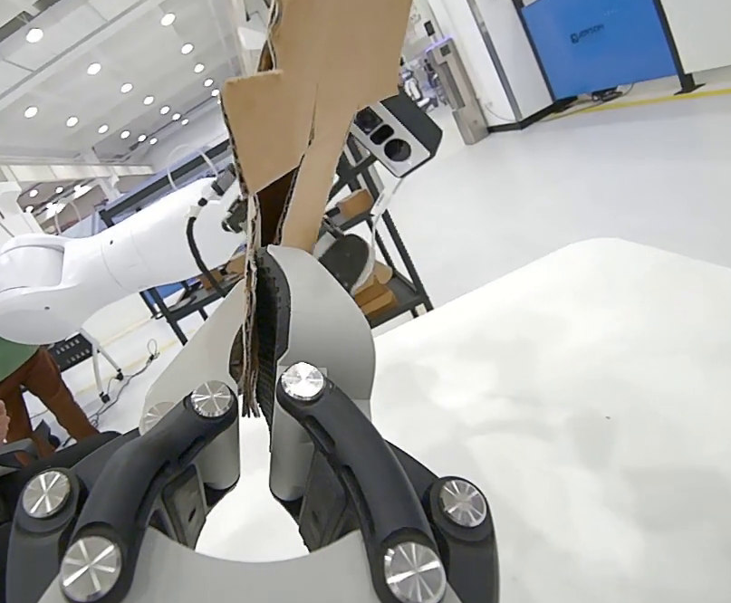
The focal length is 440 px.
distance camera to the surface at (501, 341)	0.50 m.
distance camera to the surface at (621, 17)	3.31 m.
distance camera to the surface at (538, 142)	3.83 m.
